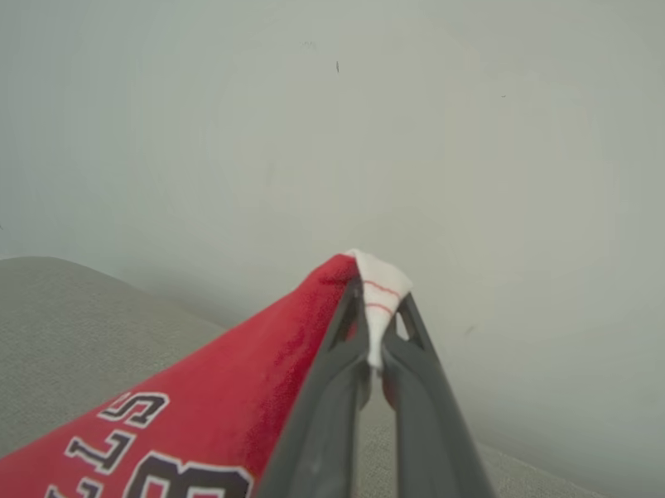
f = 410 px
In this image, point (36,161) is behind point (332,172) by roughly 0.32 m.
The estimated depth of point (96,373) from the camera is 0.35 m.
Looking through the camera, point (656,74) is about 0.28 m away.
A string stretched from point (332,172) to point (656,74) would measure 0.31 m.
The estimated depth of point (50,176) from the camera is 0.79 m.
The depth of point (599,403) is 0.39 m.
